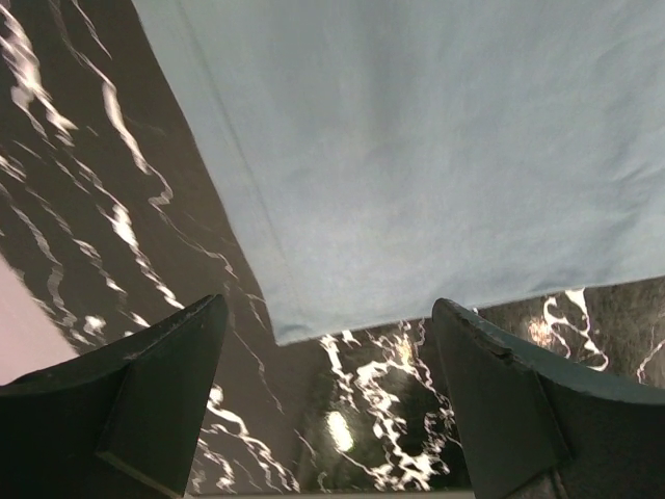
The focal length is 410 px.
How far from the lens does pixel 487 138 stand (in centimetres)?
20.2

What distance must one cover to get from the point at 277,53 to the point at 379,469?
33.6 cm

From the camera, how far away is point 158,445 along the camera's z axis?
0.094m

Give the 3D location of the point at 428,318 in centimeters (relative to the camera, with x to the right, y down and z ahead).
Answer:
(6.2, 4.3, 26.5)

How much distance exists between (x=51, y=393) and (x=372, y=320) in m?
0.224

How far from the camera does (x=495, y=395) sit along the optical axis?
0.093 metres

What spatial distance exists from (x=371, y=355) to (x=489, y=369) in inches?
7.74

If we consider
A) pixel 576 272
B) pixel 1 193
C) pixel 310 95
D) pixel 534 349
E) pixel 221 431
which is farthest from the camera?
pixel 221 431

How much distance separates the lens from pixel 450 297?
0.830 ft

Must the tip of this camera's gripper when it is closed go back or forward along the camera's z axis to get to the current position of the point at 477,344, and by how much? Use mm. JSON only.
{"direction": "back", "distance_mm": 45}

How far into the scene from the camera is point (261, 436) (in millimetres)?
356

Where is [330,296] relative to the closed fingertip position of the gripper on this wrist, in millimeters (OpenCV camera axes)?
(0, 9, 117)

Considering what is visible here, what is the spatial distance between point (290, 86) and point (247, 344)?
185 mm

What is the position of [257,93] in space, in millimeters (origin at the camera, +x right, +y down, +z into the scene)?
(-40, -83, 208)

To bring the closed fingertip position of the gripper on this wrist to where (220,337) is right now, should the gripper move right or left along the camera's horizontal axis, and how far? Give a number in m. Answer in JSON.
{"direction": "left", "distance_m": 0.038}

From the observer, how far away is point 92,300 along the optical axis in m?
0.302

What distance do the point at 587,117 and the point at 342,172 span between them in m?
0.122

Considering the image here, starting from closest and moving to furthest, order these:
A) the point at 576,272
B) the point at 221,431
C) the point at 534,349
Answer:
the point at 534,349, the point at 576,272, the point at 221,431

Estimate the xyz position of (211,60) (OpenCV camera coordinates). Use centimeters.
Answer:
(-6.2, -9.7, 20.3)

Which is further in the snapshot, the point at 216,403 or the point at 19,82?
the point at 216,403

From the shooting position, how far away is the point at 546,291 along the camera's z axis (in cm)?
24.1

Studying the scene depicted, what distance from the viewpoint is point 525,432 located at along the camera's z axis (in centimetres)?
7.8

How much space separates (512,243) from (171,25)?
0.213 meters

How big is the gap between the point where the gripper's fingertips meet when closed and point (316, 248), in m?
0.103

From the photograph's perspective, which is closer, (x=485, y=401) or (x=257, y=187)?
(x=485, y=401)

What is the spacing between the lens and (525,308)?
249 millimetres

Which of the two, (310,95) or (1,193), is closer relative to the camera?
(310,95)
